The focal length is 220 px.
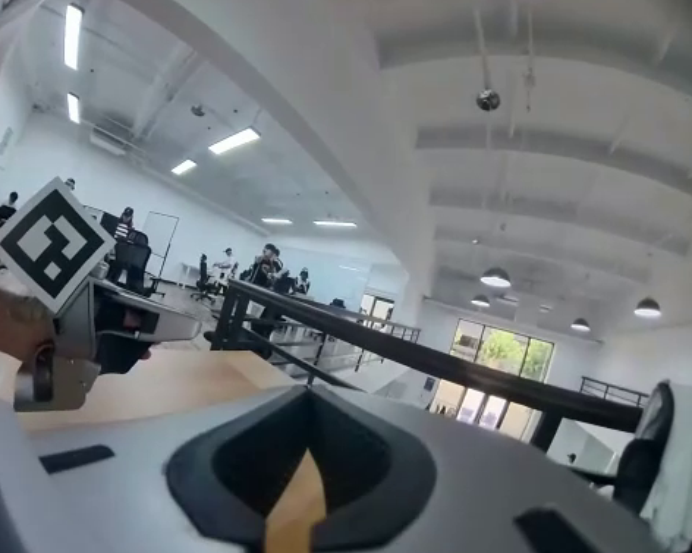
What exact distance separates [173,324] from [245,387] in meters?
0.499

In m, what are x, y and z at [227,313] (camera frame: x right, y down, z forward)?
(-0.728, 0.232, 1.234)

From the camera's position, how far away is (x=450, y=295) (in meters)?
5.832

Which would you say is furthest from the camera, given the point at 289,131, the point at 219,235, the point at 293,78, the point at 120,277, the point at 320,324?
the point at 219,235

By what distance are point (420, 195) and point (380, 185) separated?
190.0 centimetres

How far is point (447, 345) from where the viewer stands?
5728 mm

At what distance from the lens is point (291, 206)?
6196 millimetres

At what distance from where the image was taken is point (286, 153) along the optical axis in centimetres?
403.5

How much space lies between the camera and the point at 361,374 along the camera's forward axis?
3570 mm

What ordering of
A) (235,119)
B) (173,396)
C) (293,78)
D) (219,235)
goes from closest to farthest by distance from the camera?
(173,396), (293,78), (235,119), (219,235)

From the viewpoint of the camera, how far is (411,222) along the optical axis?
3868mm

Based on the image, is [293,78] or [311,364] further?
[293,78]

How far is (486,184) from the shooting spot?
3.551m

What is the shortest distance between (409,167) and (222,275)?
5.172 meters

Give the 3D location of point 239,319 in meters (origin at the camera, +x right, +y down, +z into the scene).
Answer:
(-0.608, 0.249, 1.163)

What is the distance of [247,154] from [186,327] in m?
5.310

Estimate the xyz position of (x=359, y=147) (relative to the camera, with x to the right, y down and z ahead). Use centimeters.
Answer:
(16.4, -123.8, 197.5)

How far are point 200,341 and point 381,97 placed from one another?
387.5cm

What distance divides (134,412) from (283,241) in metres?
6.528

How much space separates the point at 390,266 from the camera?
569.8 centimetres

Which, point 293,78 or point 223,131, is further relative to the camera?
point 223,131

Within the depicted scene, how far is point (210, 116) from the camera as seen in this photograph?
305.3 centimetres
